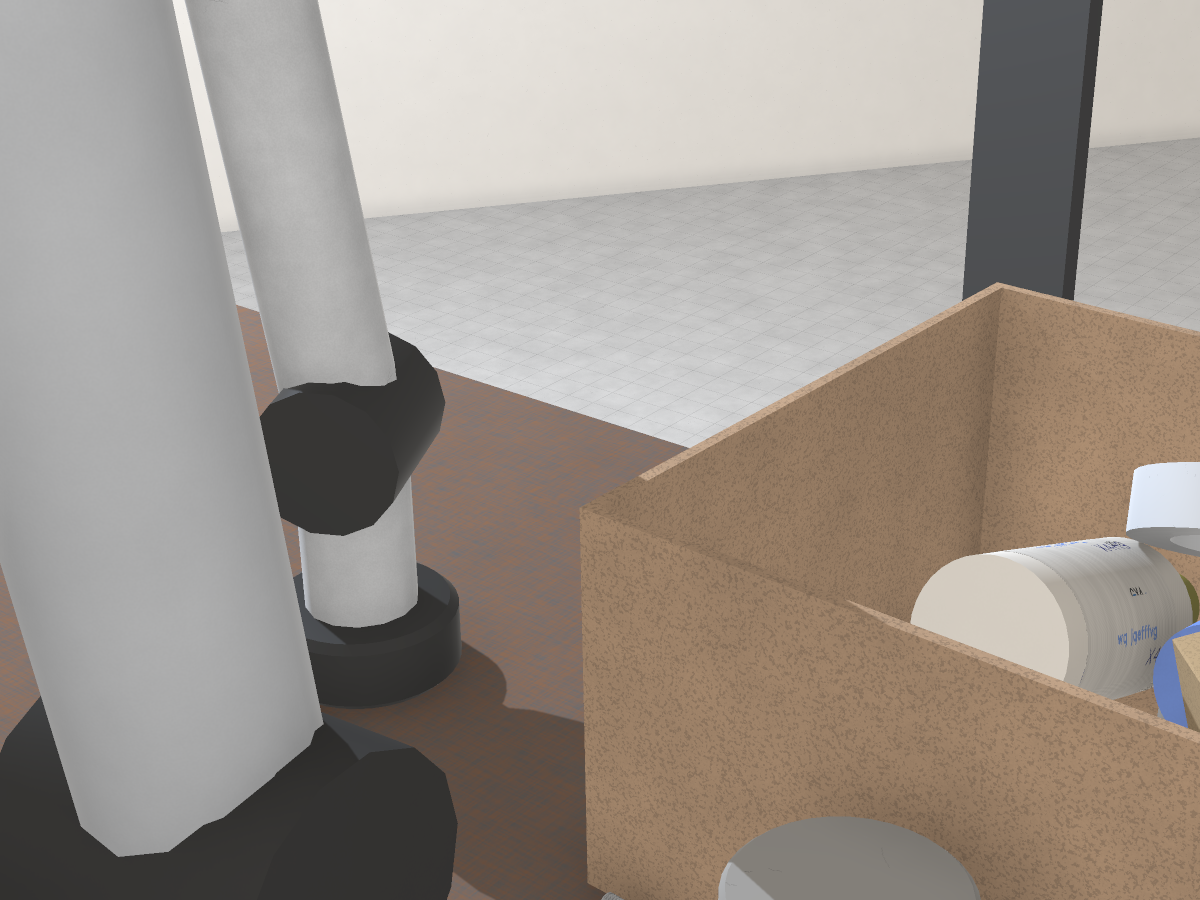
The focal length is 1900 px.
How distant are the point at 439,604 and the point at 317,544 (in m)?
0.068

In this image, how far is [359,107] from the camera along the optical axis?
348.9cm

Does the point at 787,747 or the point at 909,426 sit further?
the point at 909,426

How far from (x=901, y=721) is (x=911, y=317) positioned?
2.508 m

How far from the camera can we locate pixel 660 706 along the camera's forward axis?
0.699m

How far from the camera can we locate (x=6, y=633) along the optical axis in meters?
0.949

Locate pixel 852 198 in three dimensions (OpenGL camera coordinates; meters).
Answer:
(0.485, 0.483, -3.645)

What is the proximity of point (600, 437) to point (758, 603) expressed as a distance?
0.506m

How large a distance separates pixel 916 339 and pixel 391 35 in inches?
108.39

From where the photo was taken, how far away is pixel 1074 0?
1971mm

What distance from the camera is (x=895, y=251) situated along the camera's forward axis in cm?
336.8

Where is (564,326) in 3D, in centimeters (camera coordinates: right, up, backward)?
(-5.7, 20.0, -306.6)

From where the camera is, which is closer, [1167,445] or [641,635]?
[641,635]

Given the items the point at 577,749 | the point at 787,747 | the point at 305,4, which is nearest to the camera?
the point at 787,747

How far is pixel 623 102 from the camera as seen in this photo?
3619mm

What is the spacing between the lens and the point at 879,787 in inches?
25.19

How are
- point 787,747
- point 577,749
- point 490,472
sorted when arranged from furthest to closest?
point 490,472 → point 577,749 → point 787,747

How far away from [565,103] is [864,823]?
307.4 centimetres

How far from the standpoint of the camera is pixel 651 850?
731 mm

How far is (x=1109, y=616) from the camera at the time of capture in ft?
2.230

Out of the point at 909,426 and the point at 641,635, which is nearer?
the point at 641,635

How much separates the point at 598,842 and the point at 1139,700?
0.920ft

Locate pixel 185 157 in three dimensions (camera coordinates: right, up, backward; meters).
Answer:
(-0.100, 0.071, -0.459)
